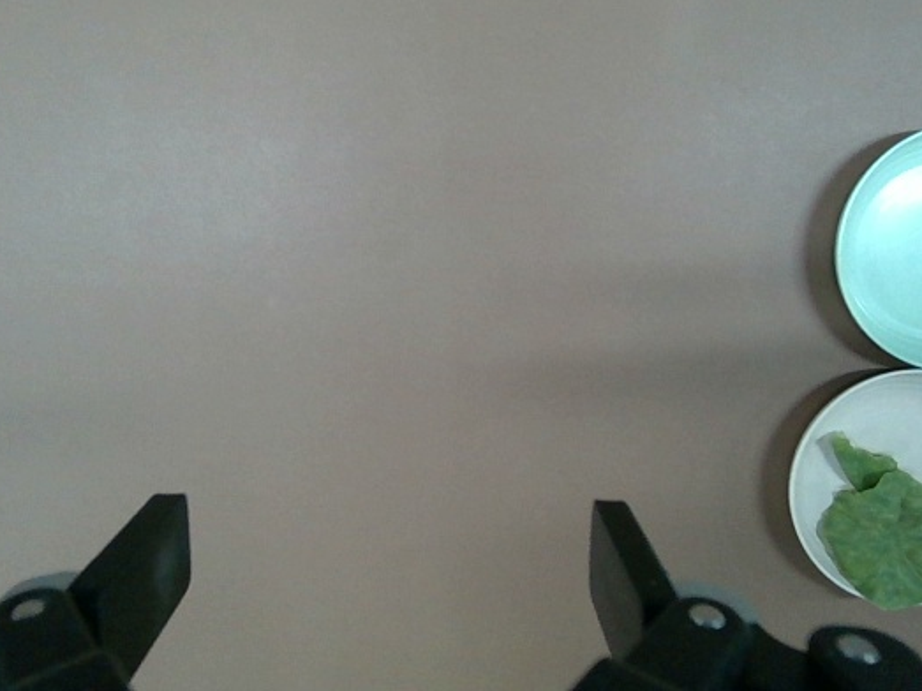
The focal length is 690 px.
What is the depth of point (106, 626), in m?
0.115
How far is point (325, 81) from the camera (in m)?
0.548
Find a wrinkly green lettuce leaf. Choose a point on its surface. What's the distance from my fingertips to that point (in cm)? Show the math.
Where the fingertips would meet: pixel (391, 533), depth: about 16.4 cm
Wrinkly green lettuce leaf: pixel (880, 531), depth: about 56.1 cm
Ahead = object depth - fingertip depth = 56.1 - 16.4 = 39.7 cm
Right of the fingertips: about 38.0 cm
Down from the fingertips: about 15.0 cm
Distance = sqrt(ahead^2 + right^2 + down^2) = sqrt(39.7^2 + 38.0^2 + 15.0^2) = 57.0 cm
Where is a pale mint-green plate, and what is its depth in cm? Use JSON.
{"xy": [915, 224], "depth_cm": 54.8}
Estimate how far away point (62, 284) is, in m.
0.562
